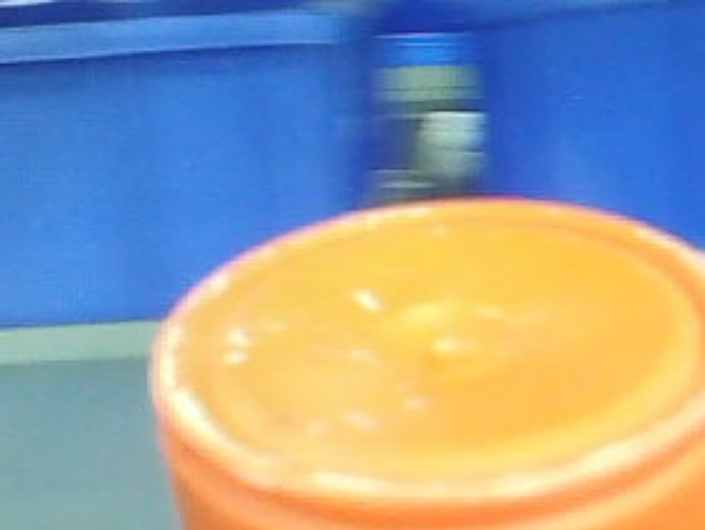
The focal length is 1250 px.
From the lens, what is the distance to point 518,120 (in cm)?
73.5

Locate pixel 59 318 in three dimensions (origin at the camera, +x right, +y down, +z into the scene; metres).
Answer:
(-0.149, 0.028, 0.659)

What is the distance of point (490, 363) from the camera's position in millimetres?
88

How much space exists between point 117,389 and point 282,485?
53.5 cm

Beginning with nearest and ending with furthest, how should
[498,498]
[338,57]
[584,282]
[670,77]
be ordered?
1. [498,498]
2. [584,282]
3. [338,57]
4. [670,77]

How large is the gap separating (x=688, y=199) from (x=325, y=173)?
0.24 metres

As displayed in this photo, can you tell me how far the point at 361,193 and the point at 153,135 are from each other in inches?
4.14

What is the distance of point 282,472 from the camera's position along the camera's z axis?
0.08 m

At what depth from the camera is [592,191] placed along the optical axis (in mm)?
741

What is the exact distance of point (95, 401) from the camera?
23.21 inches

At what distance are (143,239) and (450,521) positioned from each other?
0.58 metres

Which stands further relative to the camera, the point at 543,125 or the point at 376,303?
the point at 543,125

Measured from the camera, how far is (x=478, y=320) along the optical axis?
0.309ft

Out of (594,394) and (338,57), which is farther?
(338,57)

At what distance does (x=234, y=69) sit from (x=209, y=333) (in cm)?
52.1

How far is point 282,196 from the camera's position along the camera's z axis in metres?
0.63

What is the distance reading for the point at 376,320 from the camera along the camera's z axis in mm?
96

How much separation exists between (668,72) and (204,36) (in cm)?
27.5

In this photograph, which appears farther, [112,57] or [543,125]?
[543,125]

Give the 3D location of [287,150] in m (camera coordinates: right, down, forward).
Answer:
(-0.031, -0.056, 0.621)

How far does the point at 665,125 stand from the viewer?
724 mm

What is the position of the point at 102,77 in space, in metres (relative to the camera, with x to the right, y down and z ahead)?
(-0.117, -0.089, 0.611)

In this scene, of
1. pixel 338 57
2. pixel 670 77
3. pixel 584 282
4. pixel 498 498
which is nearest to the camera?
pixel 498 498
